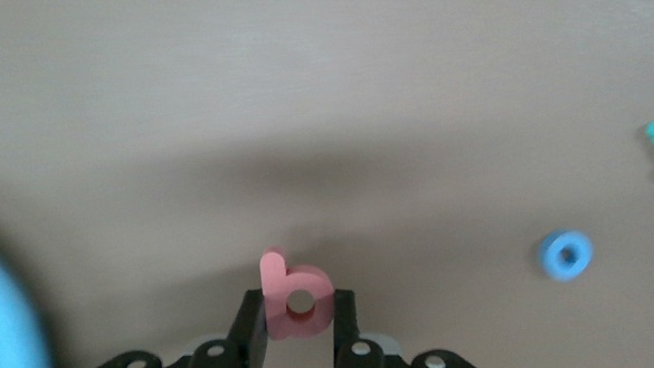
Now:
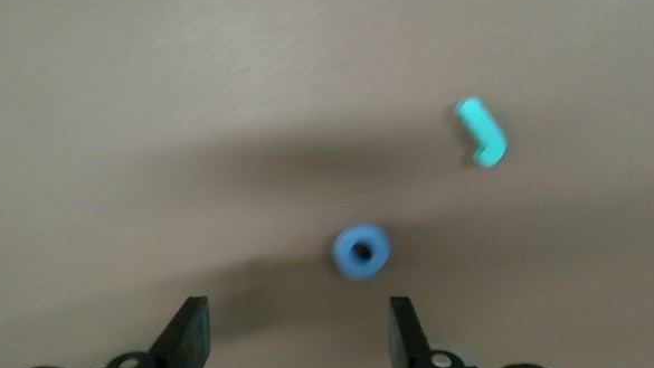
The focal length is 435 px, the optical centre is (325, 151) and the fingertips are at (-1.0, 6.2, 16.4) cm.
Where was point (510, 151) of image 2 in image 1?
out of view
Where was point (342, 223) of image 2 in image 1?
[547, 229]
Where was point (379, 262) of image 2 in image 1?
[581, 266]
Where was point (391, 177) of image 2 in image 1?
[591, 189]
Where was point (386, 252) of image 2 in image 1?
[588, 257]
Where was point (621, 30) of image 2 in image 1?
out of view
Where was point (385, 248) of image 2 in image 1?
[587, 254]
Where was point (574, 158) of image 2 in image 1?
out of view
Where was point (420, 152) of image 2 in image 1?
[615, 167]
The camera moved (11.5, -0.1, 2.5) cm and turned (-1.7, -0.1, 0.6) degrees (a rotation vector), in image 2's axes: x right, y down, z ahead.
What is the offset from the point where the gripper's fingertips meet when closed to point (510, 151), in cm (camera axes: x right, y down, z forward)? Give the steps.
Match in image 1: out of view, so can't triangulate
Estimated depth ≈ 21.7 cm
Right of the camera = (x − centre x) × depth / focal length = (510 − 325) × 21.7 / 435 = 9.2 cm
Down from the camera = (y − centre y) × depth / focal length = (151 − 151) × 21.7 / 435 = 0.0 cm
From the fingertips = (right, down, depth) − fingertips = (9.2, 0.0, 21.7) − (-1.0, 6.2, 16.4) = (10.2, -6.2, 5.3) cm
Between the fingers? no
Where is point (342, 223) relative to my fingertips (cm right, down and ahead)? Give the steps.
Match in image 1: (547, 229)
Lens distortion: small
Corrected for the turn = (547, 229) rotated by (1.7, 0.1, -0.6) degrees = (548, 213)
Parallax in x = 548 − 342 = 206 px
Pixels from centre = 548 − 325 = 223 px
Depth = (focal length × move right − pixels from centre × move ahead) / parallax = (435 × 11.5 − 223 × 2.5) / 206 = (5002.5 − 557.5) / 206 = 4445 / 206 = 21.6 cm
Right of the camera = (x − centre x) × depth / focal length = (342 − 325) × 21.6 / 435 = 0.8 cm
Down from the camera = (y − centre y) × depth / focal length = (223 − 151) × 21.6 / 435 = 3.6 cm
From the fingertips = (right, down, depth) − fingertips = (0.8, 3.6, 21.6) − (-1.0, 6.2, 16.4) = (1.8, -2.6, 5.2) cm
Between the fingers? no
